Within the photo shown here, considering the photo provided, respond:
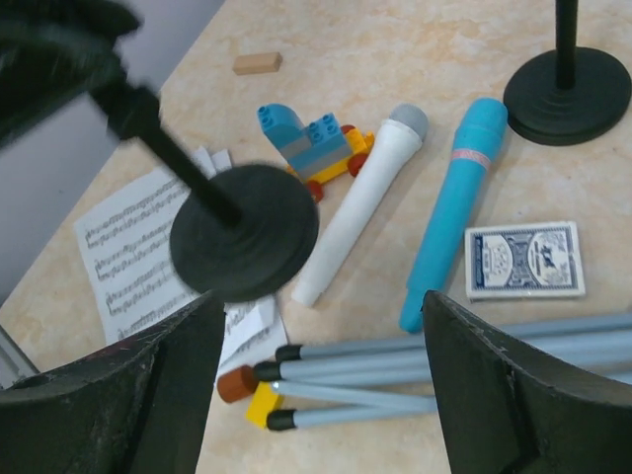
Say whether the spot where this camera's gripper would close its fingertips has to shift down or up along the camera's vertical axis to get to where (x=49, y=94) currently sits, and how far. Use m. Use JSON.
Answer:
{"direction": "up", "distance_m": 0.079}

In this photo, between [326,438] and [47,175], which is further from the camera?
[47,175]

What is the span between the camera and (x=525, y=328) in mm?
327

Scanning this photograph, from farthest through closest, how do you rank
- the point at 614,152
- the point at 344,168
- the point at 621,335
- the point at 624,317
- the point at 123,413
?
the point at 344,168 > the point at 614,152 > the point at 624,317 > the point at 621,335 > the point at 123,413

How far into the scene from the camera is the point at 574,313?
0.33 meters

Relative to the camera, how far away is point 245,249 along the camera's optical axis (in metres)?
0.28

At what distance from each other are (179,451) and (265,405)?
0.31 metres

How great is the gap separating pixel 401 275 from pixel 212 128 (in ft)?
1.21

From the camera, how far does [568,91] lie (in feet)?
1.29

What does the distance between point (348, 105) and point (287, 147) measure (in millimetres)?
147

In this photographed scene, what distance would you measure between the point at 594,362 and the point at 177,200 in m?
0.49

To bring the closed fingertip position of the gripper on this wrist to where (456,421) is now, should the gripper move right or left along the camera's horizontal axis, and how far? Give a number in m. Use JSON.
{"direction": "right", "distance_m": 0.034}

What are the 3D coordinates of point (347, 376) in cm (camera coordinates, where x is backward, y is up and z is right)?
(-34.3, -11.3, 2.6)

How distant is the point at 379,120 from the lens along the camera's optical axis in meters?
0.50

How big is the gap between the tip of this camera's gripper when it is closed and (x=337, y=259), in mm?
276

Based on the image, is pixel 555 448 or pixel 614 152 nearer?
pixel 555 448

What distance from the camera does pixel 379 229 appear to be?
43.9 cm

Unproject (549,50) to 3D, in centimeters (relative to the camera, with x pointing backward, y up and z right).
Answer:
(-44.4, 20.0, 25.1)

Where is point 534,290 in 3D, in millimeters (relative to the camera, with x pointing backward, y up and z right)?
(-335, -43, 177)

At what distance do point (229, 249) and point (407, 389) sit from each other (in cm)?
19.7

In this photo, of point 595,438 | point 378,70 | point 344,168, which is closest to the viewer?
point 595,438

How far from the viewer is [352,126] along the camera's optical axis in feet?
1.59

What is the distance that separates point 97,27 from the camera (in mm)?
183

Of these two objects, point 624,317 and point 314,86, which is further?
point 314,86

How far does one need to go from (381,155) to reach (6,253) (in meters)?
0.62

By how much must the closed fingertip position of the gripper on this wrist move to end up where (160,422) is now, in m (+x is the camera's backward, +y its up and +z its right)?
(0.056, -0.019, -0.036)

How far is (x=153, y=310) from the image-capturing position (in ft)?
1.67
